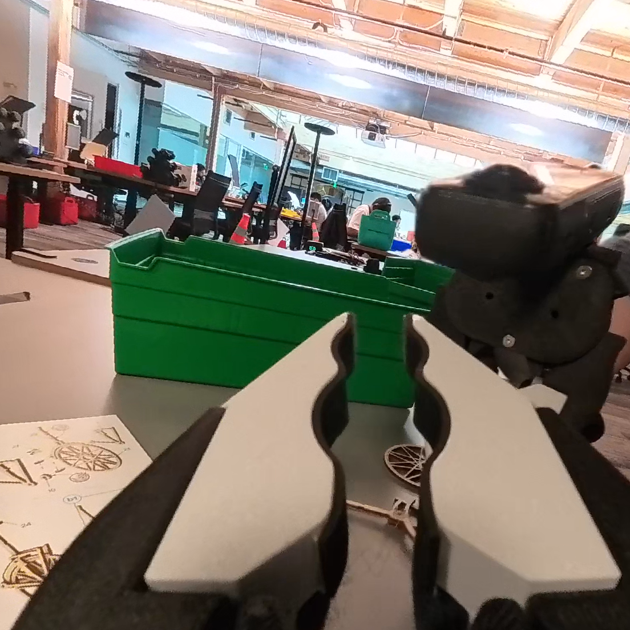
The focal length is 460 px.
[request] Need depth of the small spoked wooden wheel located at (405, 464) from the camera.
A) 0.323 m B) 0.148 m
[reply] A) 0.323 m
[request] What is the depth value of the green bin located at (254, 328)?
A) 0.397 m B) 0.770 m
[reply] A) 0.397 m
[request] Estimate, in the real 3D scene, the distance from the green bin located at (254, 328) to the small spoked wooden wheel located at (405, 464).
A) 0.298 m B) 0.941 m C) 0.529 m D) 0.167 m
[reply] D) 0.167 m
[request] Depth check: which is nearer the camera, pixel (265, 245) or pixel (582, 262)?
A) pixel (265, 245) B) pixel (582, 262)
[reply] B) pixel (582, 262)
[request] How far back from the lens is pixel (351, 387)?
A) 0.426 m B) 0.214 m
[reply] A) 0.426 m
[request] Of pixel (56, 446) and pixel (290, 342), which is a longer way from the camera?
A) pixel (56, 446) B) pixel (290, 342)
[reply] B) pixel (290, 342)
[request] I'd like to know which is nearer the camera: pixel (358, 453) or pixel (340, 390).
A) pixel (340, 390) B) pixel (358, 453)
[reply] A) pixel (340, 390)
